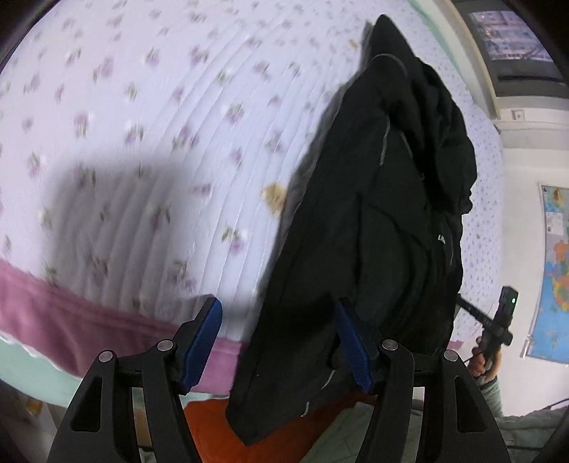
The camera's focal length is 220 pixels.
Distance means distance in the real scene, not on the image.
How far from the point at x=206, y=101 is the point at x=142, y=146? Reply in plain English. Approximately 0.052 metres.
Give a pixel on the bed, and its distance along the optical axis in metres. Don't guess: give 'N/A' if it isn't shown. x=150, y=141, 0.102 metres
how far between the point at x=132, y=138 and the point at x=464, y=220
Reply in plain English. Somewhere around 0.832 metres.
